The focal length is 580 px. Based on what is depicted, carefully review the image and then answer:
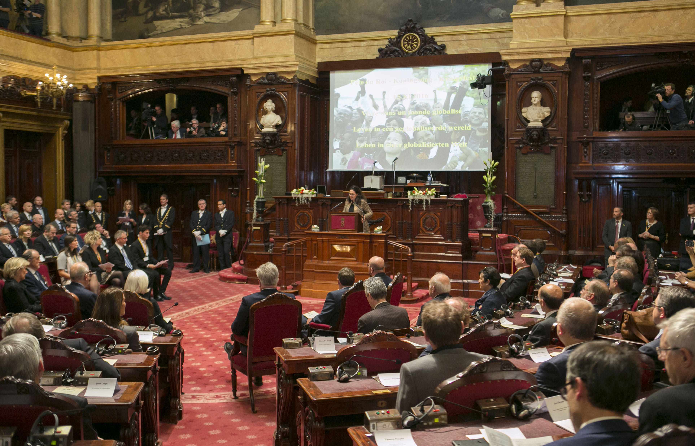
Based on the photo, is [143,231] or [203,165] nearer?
[143,231]

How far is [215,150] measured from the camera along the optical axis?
44.6 ft

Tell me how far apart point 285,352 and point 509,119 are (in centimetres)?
919

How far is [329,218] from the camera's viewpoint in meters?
9.71

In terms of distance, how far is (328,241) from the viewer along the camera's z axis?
960 centimetres

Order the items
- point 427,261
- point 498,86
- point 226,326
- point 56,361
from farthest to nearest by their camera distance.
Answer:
1. point 498,86
2. point 427,261
3. point 226,326
4. point 56,361

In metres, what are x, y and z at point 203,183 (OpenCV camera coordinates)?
(-3.53, -0.97, 14.30)

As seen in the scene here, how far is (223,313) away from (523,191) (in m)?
6.56

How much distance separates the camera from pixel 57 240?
31.1 ft

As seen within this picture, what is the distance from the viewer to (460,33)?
12.8 m

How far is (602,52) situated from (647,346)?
9688 millimetres

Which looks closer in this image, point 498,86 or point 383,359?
point 383,359

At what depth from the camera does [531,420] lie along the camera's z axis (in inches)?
99.3

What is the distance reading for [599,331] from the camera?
4.03m

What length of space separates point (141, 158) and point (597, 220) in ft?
34.2

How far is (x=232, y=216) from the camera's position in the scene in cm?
1280

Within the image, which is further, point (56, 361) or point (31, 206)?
point (31, 206)

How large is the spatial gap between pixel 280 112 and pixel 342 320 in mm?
8557

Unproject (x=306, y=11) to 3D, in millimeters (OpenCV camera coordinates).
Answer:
(-956, -4893, 13508)

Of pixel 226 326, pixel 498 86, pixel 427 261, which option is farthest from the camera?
pixel 498 86

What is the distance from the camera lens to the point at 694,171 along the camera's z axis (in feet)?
34.9

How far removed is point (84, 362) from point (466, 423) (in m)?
2.14

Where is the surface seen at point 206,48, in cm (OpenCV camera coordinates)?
(-332, -411, 1375)
